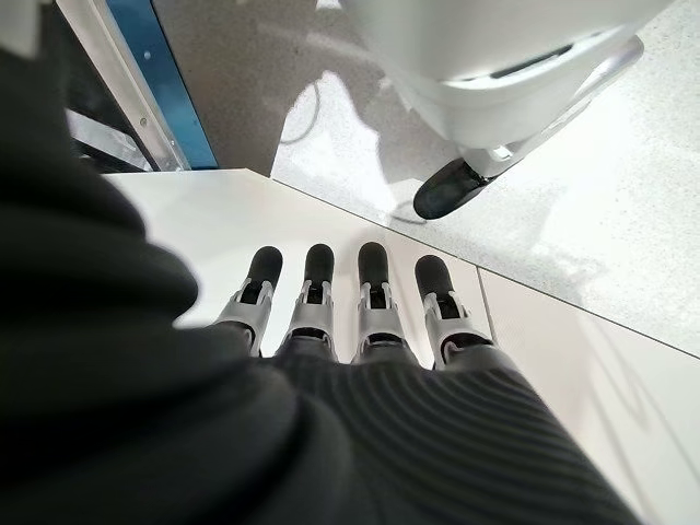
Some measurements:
[request] dist point x=304, y=101 to point x=675, y=269?
a: 1.013 meters
b: 0.605 meters
[reply] b
[request] Need depth of point x=580, y=397 from the camera.
a: 0.104 meters
b: 0.225 meters
[reply] b
[request] Need depth of point x=539, y=303 from the camera.
a: 0.083 meters
b: 0.372 meters
c: 0.226 meters
d: 0.137 meters
[reply] b
[request] Check whether point x=640, y=385 lies at a greater depth than point x=582, y=306.
a: No
b: Yes
[reply] a
